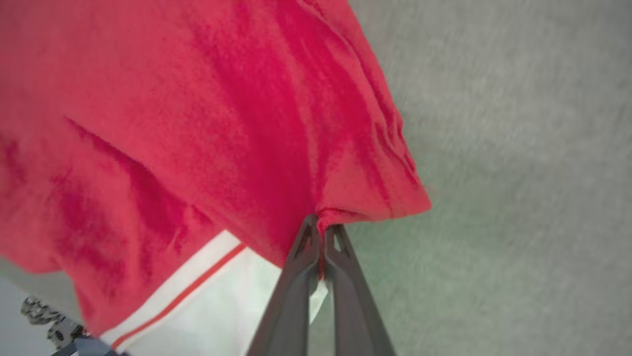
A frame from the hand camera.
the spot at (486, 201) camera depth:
12 cm.
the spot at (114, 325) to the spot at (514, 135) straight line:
24 cm.
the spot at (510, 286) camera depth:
12 cm.
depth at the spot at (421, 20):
11 cm.
